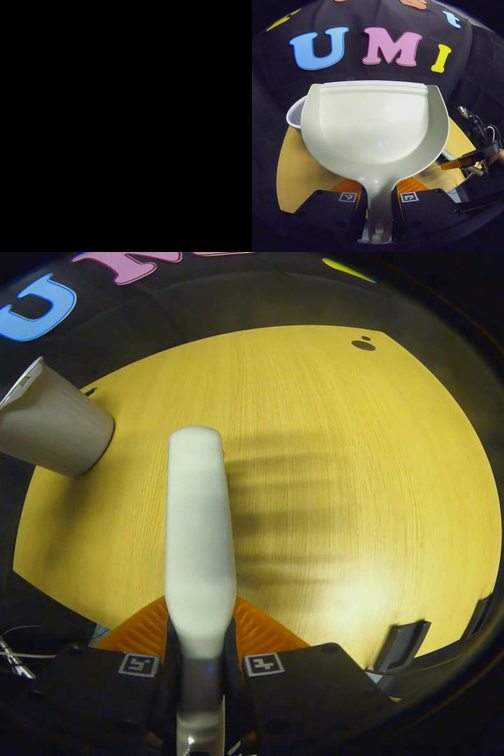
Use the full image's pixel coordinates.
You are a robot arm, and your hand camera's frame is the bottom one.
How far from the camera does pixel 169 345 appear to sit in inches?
18.30

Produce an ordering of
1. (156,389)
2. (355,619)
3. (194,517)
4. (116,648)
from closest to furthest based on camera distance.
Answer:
(116,648), (194,517), (355,619), (156,389)

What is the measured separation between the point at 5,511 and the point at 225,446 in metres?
0.789

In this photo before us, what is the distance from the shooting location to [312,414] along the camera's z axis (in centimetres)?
30.7

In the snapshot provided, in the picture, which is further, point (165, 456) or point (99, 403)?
point (99, 403)

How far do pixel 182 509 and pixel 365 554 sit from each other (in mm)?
226

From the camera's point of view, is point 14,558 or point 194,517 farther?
point 14,558

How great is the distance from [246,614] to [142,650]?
0.061m

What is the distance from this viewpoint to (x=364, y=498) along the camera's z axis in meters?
0.259

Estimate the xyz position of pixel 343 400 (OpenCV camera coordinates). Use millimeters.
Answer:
(159, -183, 305)

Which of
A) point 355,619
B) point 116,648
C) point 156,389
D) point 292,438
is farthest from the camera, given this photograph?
point 156,389

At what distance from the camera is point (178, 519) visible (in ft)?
0.374

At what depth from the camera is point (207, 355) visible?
0.411m

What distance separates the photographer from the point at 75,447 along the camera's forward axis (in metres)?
0.301

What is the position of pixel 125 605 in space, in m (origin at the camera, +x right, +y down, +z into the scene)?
(-0.184, 0.181, 0.269)

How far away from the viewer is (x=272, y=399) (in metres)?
0.329

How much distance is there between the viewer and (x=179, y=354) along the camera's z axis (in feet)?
1.451

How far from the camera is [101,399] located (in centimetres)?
45.7

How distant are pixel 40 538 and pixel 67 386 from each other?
41.2cm

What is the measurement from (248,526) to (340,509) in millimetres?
118

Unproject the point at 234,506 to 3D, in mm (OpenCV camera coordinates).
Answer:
(-22, 4, 287)

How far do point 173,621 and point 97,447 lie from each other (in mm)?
406

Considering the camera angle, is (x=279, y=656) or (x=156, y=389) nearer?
(x=279, y=656)
